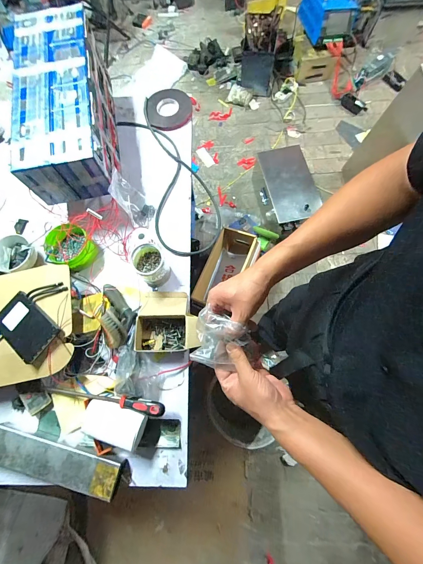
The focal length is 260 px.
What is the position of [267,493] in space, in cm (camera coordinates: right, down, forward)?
(26.1, 99.3, 123.5)

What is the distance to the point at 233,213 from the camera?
5.206 ft

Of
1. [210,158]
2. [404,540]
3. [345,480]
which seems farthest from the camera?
[210,158]

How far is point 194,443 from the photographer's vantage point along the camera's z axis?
4.187 ft

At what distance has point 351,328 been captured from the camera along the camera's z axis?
0.32 metres

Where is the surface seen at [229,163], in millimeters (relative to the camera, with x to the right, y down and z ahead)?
(118, -785, 1691)

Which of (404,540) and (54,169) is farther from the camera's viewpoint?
(54,169)

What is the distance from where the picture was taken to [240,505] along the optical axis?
1.21 metres

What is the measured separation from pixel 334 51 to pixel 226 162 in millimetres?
1033

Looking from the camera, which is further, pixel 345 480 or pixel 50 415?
pixel 50 415

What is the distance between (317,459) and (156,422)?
16.57 inches

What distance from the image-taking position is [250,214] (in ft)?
5.11

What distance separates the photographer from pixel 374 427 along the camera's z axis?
0.995ft

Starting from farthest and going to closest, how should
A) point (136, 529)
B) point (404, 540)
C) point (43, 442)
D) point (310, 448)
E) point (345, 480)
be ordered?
point (136, 529) > point (43, 442) > point (310, 448) > point (345, 480) > point (404, 540)

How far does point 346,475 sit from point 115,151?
92.0cm

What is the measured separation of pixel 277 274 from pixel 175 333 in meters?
0.37

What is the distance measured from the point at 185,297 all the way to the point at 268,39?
1870 mm

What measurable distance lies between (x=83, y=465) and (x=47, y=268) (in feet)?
1.57

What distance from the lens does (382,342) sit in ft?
0.91

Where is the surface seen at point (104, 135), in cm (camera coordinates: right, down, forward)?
(-30.4, -41.4, 71.2)

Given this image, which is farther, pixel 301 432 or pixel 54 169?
pixel 54 169

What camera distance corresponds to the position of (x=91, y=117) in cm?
62.6

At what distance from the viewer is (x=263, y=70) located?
1.69m
